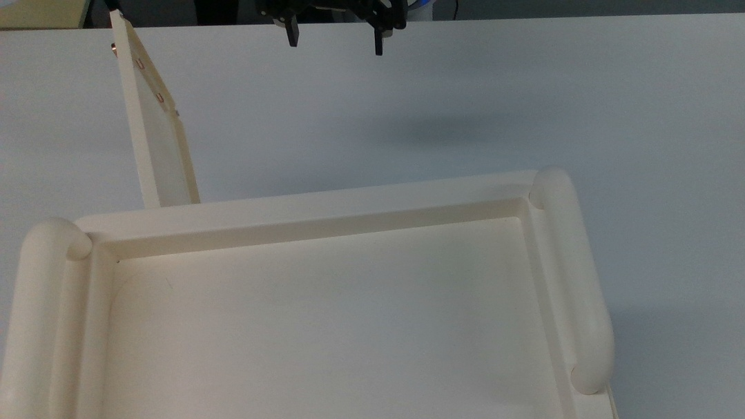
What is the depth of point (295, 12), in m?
0.62
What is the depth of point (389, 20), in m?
0.63
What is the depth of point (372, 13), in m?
0.62
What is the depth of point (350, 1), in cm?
59.8
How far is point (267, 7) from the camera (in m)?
0.62
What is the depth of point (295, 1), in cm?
60.7
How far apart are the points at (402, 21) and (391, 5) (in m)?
0.02
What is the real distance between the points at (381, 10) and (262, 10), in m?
0.12
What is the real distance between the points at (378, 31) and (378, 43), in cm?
2.0
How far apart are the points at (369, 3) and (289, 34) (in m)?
0.10
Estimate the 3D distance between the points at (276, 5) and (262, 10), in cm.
1.5
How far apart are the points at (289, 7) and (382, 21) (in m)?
0.09
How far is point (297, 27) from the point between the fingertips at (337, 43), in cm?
4.5
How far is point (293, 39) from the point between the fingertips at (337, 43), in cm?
4.7
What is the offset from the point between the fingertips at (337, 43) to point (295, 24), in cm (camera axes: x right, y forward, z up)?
-4.2, -1.8, 1.5
